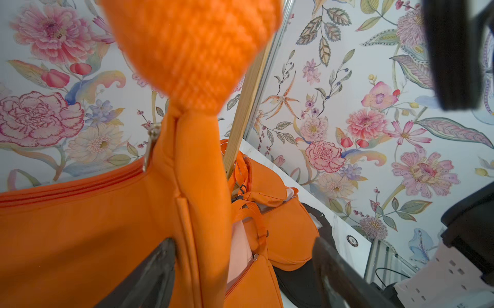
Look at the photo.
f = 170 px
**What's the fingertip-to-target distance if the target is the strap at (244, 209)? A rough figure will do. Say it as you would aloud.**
thirty-nine centimetres

